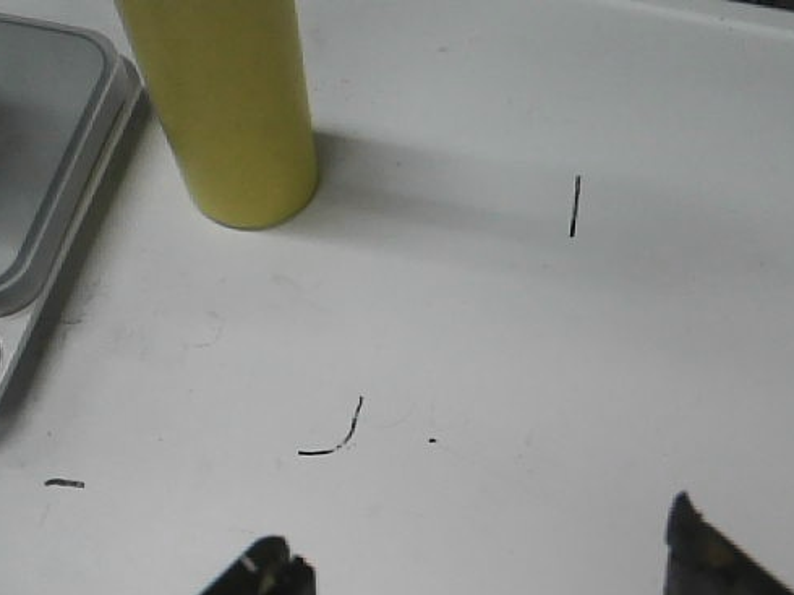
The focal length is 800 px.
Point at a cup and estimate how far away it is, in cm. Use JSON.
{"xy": [221, 60], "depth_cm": 28.8}
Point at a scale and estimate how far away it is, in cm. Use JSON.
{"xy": [47, 96], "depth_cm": 35.7}
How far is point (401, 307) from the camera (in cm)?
37.1
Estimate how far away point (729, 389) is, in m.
0.37
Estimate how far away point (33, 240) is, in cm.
32.7
